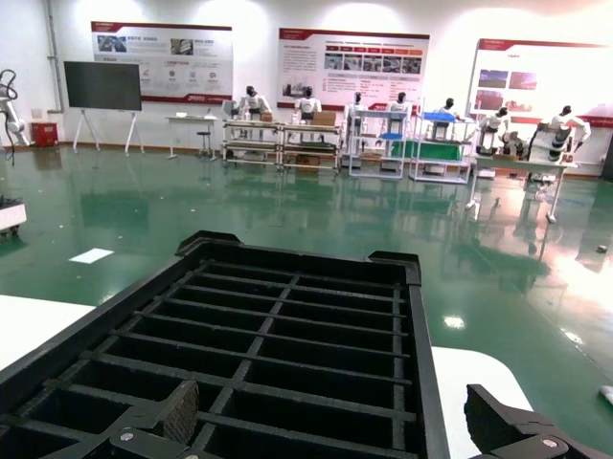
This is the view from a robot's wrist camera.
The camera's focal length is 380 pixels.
camera-nearest of the point at 2,279 and the point at 489,93: point at 2,279
farther target (the point at 98,88, the point at 5,191): point at 98,88
the point at 103,91 depth (from camera) (meters): 6.2
the point at 493,138 camera distance (meters): 5.0
